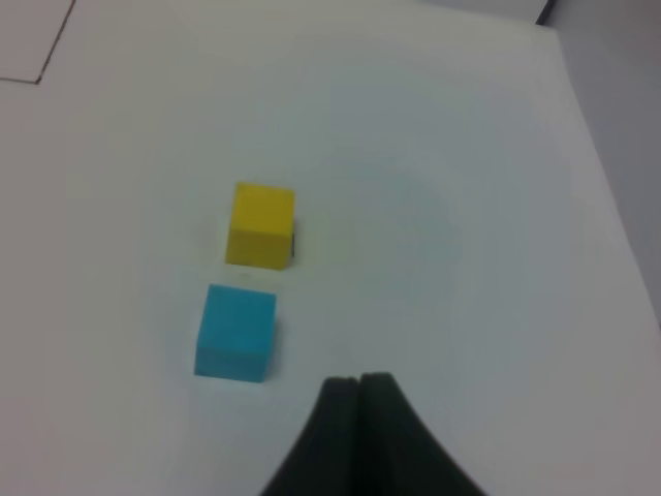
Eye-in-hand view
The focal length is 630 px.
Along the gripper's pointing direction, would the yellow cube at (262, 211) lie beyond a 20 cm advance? yes
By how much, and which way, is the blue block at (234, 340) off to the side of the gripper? left 5.0 cm
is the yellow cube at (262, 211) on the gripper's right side no
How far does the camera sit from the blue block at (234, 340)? 34.9 cm
